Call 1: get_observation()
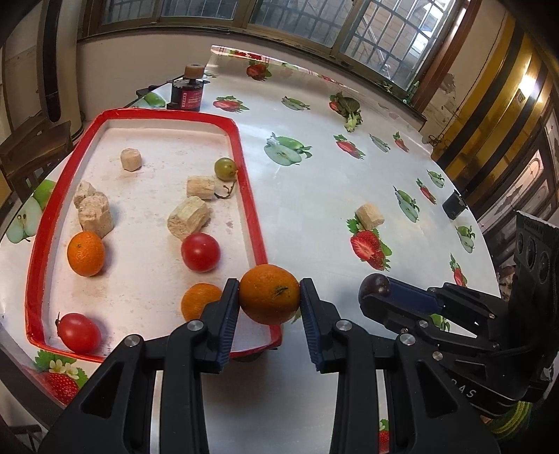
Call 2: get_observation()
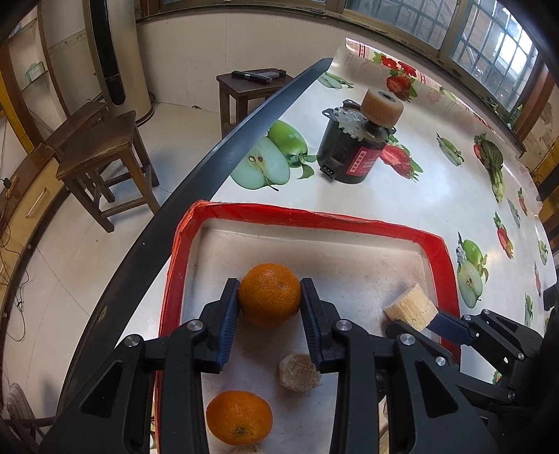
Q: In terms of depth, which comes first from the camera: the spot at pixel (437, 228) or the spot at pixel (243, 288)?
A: the spot at pixel (243, 288)
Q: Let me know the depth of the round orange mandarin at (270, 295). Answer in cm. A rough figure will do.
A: 10 cm
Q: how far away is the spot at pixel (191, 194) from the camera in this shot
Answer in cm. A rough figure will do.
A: 16 cm
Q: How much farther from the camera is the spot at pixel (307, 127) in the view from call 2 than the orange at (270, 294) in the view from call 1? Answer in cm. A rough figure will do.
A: 11 cm
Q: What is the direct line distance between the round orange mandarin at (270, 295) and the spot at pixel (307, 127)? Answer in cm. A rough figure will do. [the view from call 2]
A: 19 cm
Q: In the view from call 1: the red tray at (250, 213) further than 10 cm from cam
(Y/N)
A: Y
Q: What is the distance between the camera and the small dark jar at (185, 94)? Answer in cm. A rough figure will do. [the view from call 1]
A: 28 cm
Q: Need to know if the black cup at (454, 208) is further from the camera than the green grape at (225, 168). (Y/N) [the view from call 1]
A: Y
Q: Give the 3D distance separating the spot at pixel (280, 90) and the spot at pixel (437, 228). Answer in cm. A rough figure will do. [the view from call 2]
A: 28 cm
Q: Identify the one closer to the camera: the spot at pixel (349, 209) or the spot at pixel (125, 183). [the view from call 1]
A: the spot at pixel (125, 183)
